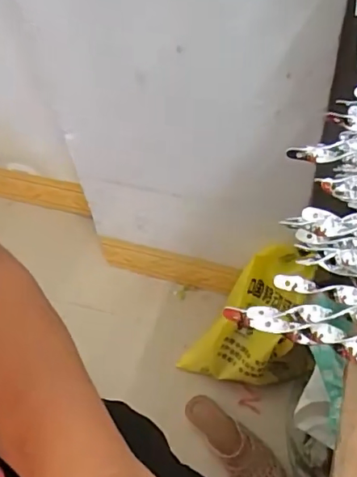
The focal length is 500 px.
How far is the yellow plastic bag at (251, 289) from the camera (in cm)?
96.5
